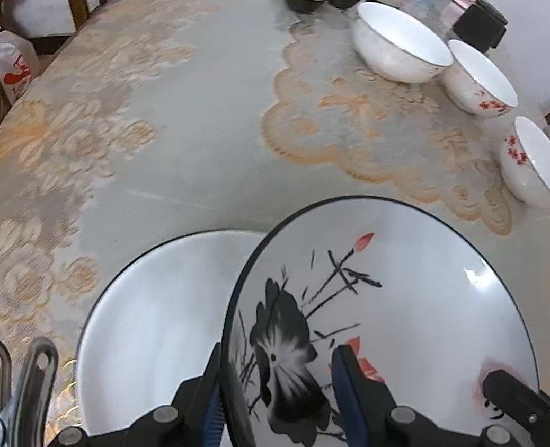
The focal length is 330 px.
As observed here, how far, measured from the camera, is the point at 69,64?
269 mm

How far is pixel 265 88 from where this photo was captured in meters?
0.297

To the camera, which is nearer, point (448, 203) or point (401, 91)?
point (448, 203)

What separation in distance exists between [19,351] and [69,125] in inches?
7.45

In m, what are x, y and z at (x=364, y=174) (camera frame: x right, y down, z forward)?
(0.078, -0.045, 0.277)

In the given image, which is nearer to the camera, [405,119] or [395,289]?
[395,289]

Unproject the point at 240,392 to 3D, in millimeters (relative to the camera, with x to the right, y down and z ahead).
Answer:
(-12, 55, 96)

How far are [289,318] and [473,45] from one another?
0.705m

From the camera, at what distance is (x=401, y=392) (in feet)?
0.449

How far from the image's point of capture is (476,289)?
167 mm

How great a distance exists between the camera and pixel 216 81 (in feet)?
0.944

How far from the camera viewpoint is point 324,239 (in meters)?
0.147

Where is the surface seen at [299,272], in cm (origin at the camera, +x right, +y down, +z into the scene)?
(1.1, 2.1, 13.8)

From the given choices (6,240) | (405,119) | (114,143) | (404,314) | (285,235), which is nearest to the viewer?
(285,235)

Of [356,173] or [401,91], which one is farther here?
[401,91]

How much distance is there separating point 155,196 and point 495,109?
1.310 ft

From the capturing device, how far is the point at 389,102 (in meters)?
0.334

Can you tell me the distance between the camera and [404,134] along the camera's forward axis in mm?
316

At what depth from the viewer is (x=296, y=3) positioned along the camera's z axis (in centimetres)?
36.3

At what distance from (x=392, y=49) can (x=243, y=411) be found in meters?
0.340

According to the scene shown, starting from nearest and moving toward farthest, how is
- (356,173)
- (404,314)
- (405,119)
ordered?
(404,314) → (356,173) → (405,119)

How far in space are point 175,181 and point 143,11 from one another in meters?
0.280

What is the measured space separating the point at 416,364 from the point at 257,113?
23.5cm
